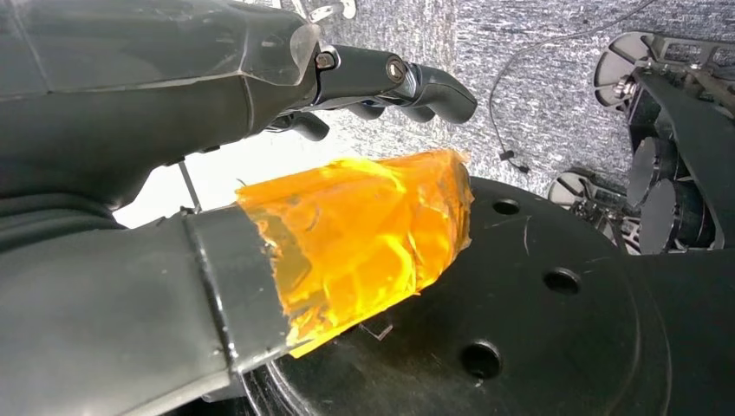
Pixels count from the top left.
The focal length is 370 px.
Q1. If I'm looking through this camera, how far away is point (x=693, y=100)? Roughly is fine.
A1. around 360 mm

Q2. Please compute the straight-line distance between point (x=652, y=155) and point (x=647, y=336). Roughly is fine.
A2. around 281 mm

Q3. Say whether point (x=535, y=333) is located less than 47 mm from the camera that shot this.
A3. nope

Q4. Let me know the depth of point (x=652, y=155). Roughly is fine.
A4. around 308 mm

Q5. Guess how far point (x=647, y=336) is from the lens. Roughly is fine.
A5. around 94 mm

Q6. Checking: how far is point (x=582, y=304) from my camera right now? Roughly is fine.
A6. around 97 mm

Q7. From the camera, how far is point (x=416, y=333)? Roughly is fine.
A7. around 91 mm

